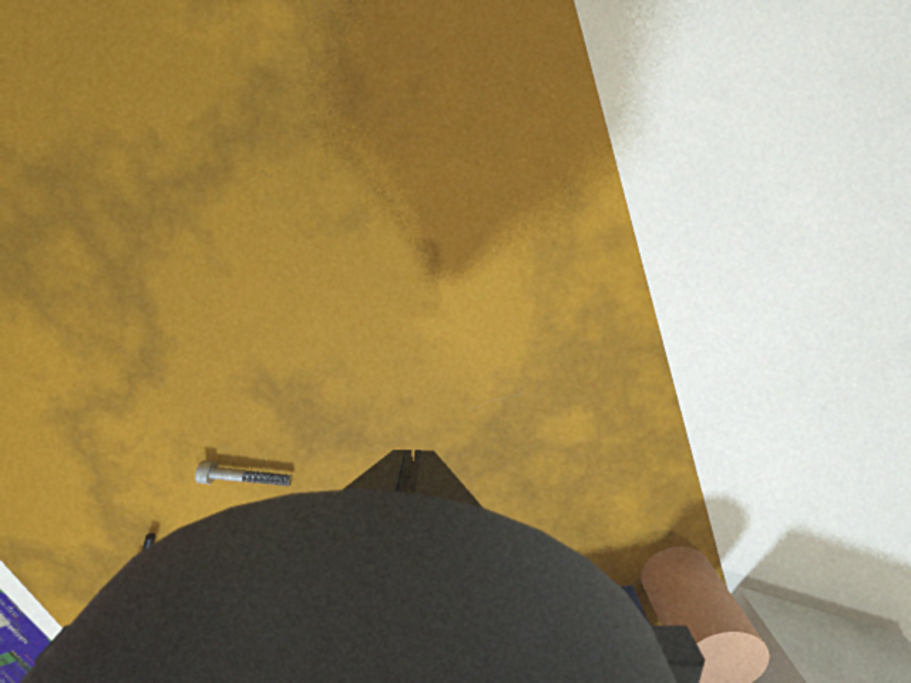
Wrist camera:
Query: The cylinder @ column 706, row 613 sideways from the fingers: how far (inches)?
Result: Right 4.3 inches
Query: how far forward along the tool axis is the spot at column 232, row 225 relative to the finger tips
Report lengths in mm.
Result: 57 millimetres
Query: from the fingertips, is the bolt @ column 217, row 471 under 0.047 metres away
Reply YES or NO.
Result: NO
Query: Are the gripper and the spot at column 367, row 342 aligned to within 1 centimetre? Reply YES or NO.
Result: NO
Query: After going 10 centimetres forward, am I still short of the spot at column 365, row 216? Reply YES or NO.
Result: NO
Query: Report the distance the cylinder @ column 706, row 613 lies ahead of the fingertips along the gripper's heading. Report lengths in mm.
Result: 18 millimetres
